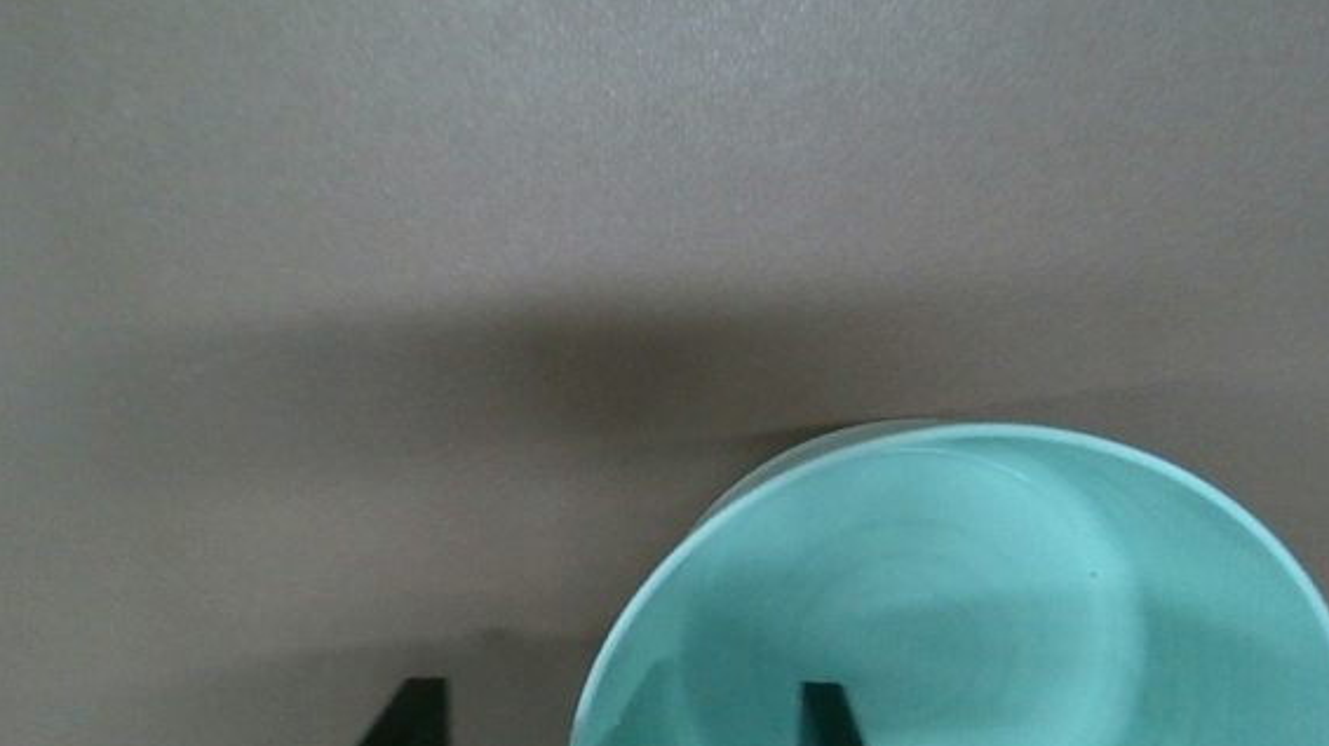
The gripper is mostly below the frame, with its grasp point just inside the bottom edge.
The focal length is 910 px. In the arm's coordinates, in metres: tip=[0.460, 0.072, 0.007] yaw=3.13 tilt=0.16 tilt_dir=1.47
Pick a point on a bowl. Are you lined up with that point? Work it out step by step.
Bowl: pixel (1024, 627)
Spot straight below the gripper: (624, 722)
Gap right in the image ≈ 0.078 m
Gap up in the image ≈ 0.009 m
Image right, in the arm's axes = (cos(yaw), sin(yaw)) = (cos(3.13), sin(3.13)) = (-1.000, 0.012)
Image up, in the arm's axes = (-sin(yaw), cos(yaw)) = (-0.012, -1.000)
Move = gap right × image right + gap up × image up = 0.078 × (-1.000, 0.012) + 0.009 × (-0.012, -1.000) = (-0.078, -0.008) m
New position = tip + move = (0.460, 0.072) + (-0.078, -0.008) = (0.382, 0.064) m
Length of the move = √((-0.078)² + (-0.008)²) = 0.078 m
Lined up (within 0.02 m)? 0.078 ≥ 0.02, so no
